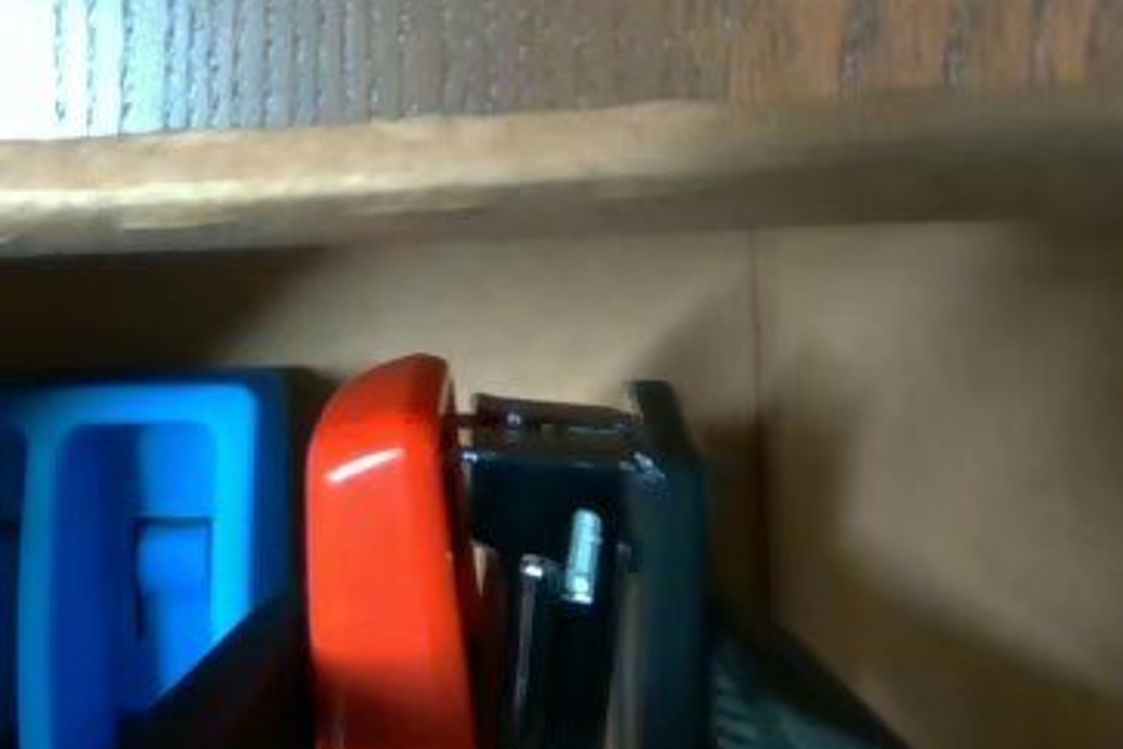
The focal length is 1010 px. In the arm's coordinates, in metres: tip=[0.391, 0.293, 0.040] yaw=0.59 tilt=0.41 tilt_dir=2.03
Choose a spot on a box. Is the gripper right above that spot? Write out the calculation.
Box: pixel (1071, 332)
Going straight down, the gripper lands at: (508, 651)
Gap right in the image ≈ 0.087 m
Gap up in the image ≈ 0.027 m
Image right, in the arm's axes = (cos(yaw), sin(yaw)) = (cos(0.59), sin(0.59)) = (0.831, 0.556)
Image up, in the arm's axes = (-sin(yaw), cos(yaw)) = (-0.556, 0.831)
Move = gap right · image right + gap up · image up = 0.087 · (0.831, 0.556) + 0.027 · (-0.556, 0.831) = (0.057, 0.071) m
Target = tip + move = (0.391, 0.293) + (0.057, 0.071) = (0.448, 0.364) m
Distance to move = √(0.057² + 0.071²) = 0.091 m
Lined up (within 0.02 m)? 0.091 ≥ 0.02, so no
